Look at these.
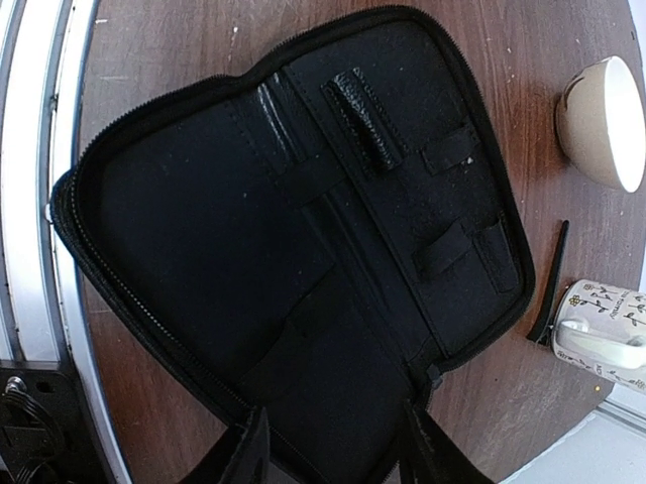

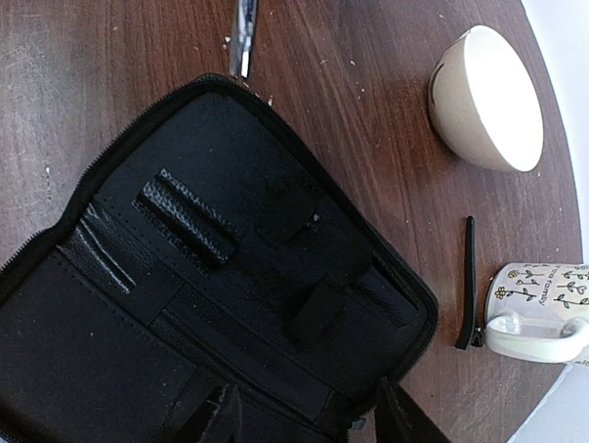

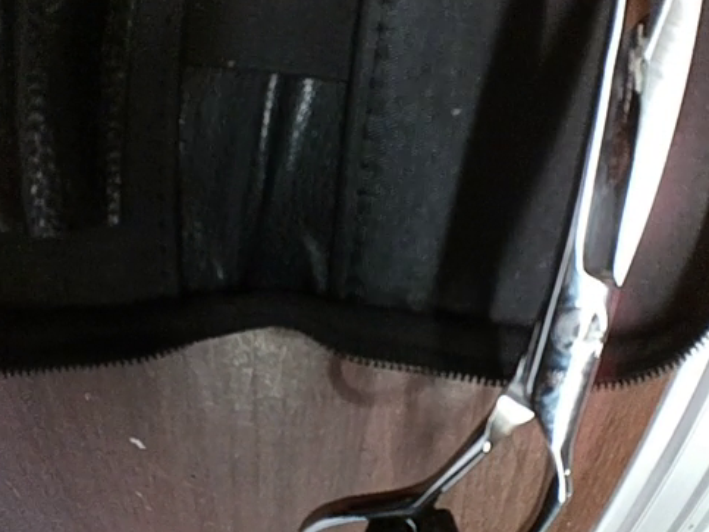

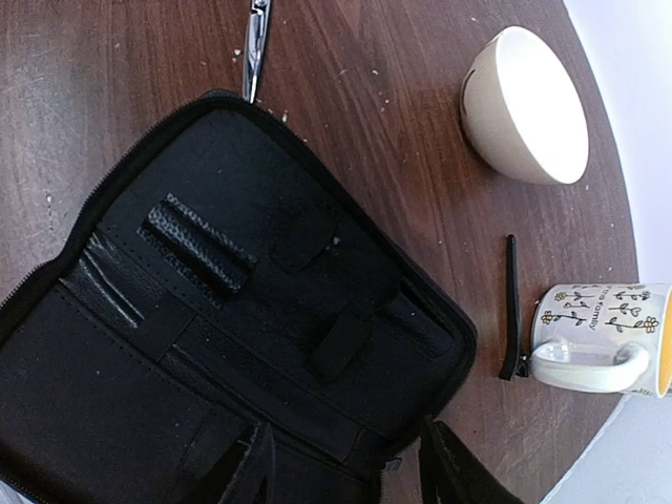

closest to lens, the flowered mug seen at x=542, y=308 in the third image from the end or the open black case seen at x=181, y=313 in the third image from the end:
the open black case
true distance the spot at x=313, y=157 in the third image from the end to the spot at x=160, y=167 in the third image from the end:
7.9 centimetres
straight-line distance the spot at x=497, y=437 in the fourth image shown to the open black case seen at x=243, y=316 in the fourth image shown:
23.5 centimetres
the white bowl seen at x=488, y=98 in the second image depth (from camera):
18.5 centimetres
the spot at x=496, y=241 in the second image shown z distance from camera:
28.0 centimetres
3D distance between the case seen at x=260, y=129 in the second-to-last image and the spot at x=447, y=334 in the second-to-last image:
5.7 centimetres
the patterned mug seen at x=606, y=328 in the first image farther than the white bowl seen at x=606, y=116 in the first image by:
4.4 centimetres
